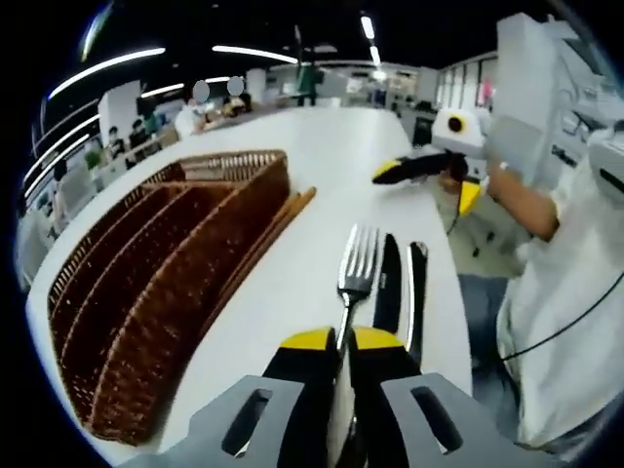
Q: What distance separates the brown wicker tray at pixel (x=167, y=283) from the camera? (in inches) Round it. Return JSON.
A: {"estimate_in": 4}
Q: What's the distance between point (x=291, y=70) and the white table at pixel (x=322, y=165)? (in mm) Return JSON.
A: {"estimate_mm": 5601}
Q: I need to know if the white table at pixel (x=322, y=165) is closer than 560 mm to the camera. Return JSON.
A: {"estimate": true}
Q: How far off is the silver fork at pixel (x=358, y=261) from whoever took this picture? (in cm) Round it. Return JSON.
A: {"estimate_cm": 17}
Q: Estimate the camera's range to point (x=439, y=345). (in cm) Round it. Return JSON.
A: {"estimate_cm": 11}
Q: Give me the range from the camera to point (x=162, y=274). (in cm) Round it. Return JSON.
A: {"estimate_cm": 9}
